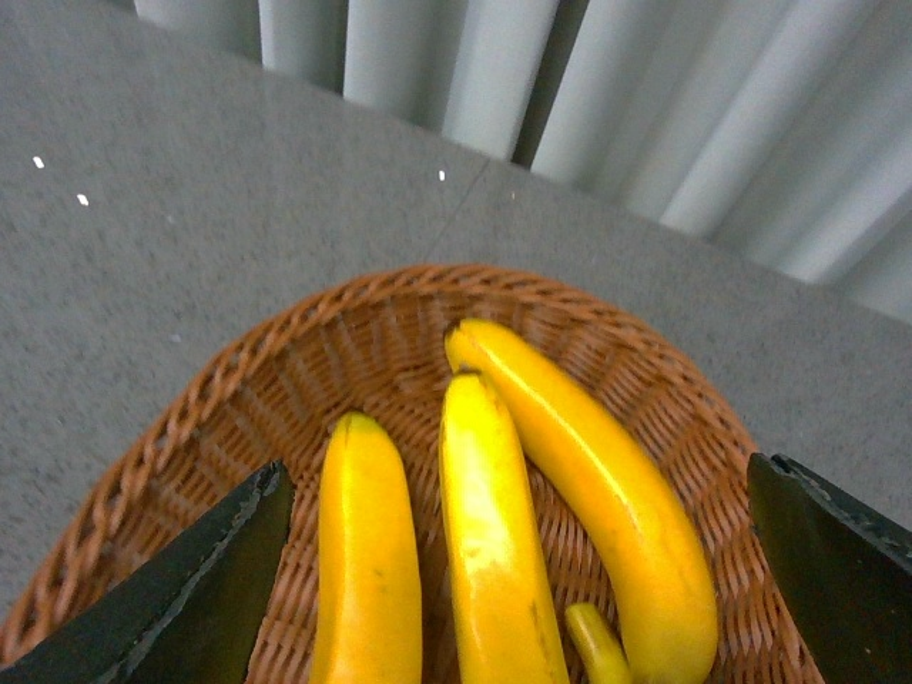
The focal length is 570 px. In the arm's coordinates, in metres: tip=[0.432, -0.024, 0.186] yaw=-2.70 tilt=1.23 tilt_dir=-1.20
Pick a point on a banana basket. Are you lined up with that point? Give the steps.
Banana basket: at (185, 415)
Spot straight below the gripper: (401, 645)
Offset right in the image ≈ -0.090 m
Offset up in the image ≈ 0.071 m
Image right, in the arm's axes = (cos(yaw), sin(yaw)) = (cos(-2.70), sin(-2.70)) = (-0.904, -0.427)
Image up, in the arm's axes = (-sin(yaw), cos(yaw)) = (0.427, -0.904)
Move = offset right · image right + offset up · image up = -0.090 · (-0.904, -0.427) + 0.071 · (0.427, -0.904) = (0.112, -0.026) m
Goal = tip + move = (0.432, -0.024) + (0.112, -0.026) = (0.544, -0.050) m
Distance to move = √(0.112² + (-0.026)²) = 0.115 m
Lined up (within 0.02 m)? 0.115 ≥ 0.02, so no
